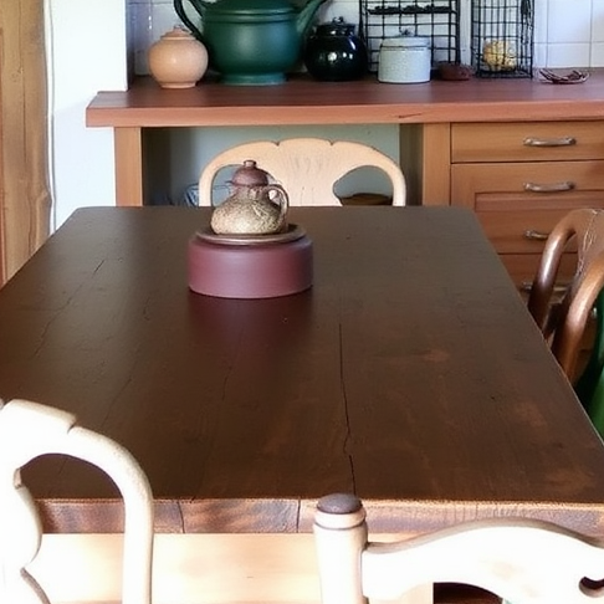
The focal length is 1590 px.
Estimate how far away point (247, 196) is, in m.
2.547
